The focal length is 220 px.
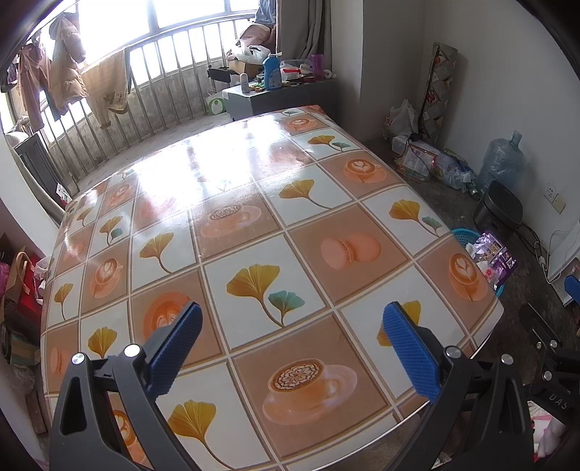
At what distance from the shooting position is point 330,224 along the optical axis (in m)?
0.239

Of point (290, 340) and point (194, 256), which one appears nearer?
point (290, 340)

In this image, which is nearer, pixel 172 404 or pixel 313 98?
pixel 172 404

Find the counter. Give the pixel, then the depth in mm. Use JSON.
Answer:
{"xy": [254, 203], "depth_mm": 268}

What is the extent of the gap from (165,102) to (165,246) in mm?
2225

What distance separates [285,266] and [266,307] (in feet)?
0.147

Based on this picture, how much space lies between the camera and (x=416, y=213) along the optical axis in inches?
9.41

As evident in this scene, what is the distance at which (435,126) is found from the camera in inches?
42.83

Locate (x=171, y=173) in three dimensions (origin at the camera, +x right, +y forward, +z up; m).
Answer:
(-0.208, 0.335, 0.122)

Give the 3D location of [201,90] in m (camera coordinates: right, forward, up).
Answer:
(-0.892, 1.698, 1.526)

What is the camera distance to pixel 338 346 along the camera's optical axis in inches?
6.33

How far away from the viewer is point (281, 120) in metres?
0.423

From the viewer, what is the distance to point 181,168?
13.39 inches

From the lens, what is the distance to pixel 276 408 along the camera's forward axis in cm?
13.3

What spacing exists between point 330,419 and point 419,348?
10.7 cm

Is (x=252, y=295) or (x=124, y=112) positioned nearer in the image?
(x=252, y=295)

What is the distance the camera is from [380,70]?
0.920 m

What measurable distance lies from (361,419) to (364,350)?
0.058 m
